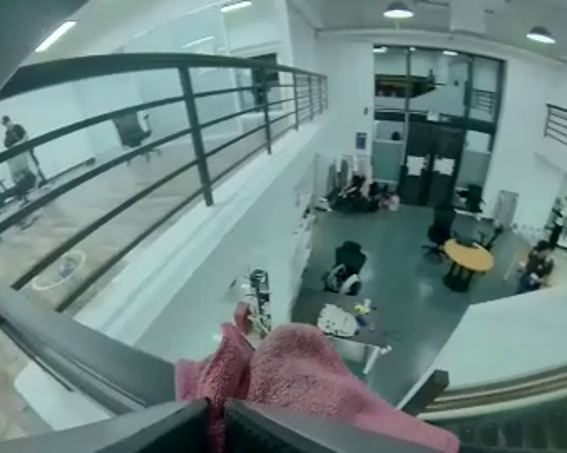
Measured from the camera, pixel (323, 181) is 8371 mm away.
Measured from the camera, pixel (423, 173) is 7799 mm away.
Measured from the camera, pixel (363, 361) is 3582 mm away.
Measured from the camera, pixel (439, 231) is 5807 mm away.
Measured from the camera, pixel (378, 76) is 6958 mm away.
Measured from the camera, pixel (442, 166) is 7550 mm away.
